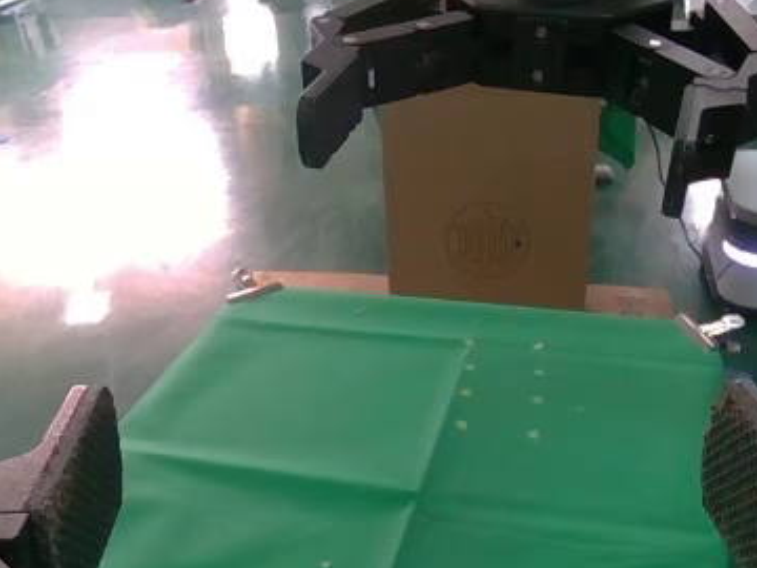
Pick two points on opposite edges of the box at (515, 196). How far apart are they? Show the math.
True span ≈ 35.4 cm
Edge pixels: (386, 187), (591, 202)
Apparent span = √((591 - 386)² + (202 - 187)²) = 206 px
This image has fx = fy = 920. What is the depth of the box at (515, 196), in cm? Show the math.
Distance from the camera = focal length · true span / apparent span = 920 · 35.4 / 206 = 158.1 cm
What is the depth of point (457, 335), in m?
1.030
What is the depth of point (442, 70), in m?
0.295
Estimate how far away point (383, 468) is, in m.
0.843
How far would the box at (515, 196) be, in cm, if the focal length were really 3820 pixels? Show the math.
Distance from the camera = focal length · true span / apparent span = 3820 · 35.4 / 206 = 656.4 cm
